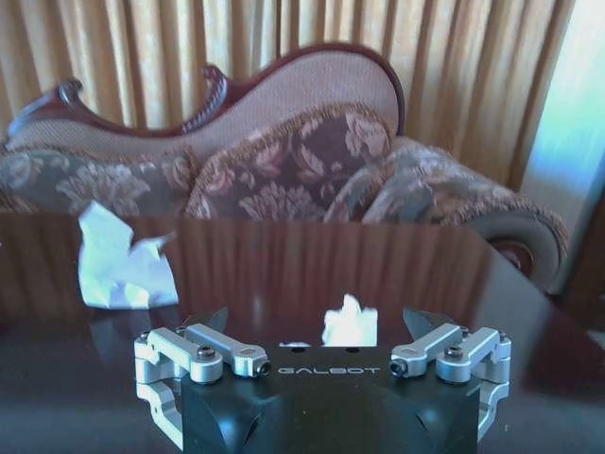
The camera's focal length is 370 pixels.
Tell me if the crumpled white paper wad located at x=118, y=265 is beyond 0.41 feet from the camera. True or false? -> true
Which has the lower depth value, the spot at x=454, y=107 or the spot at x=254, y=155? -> the spot at x=254, y=155
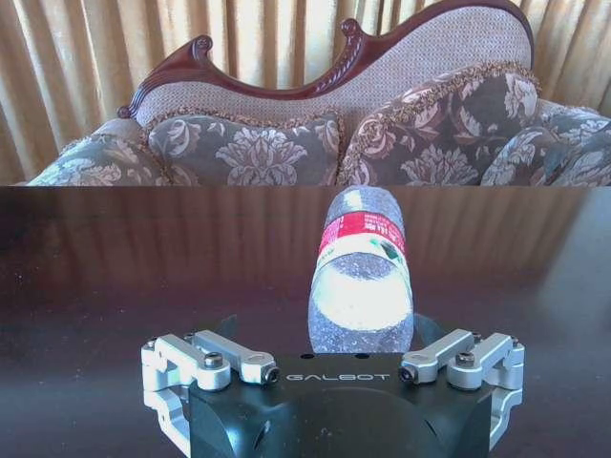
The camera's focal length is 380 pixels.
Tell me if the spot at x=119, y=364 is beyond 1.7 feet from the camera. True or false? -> false
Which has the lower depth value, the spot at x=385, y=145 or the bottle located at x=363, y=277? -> the bottle located at x=363, y=277
